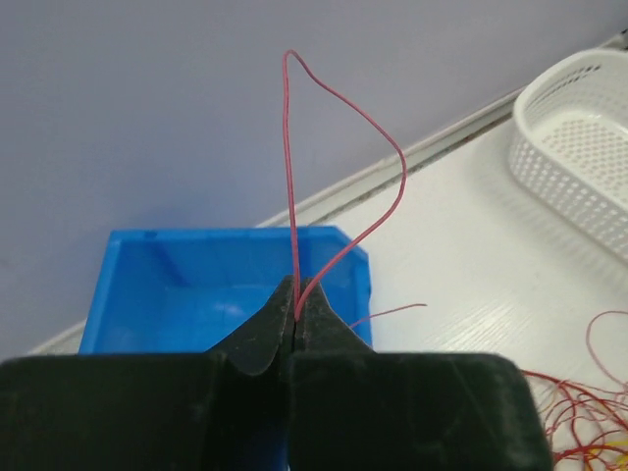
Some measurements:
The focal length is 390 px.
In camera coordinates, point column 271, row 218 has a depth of 19.1 inches.
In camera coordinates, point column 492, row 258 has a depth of 17.7 inches.
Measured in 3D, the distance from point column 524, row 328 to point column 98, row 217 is 17.1 inches.
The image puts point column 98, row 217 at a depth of 13.0 inches.
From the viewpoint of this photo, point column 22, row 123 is 9.4 inches away.
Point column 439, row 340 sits 15.9 inches from the camera.
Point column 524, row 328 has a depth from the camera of 16.1 inches.
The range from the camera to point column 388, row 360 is 1.3 inches.
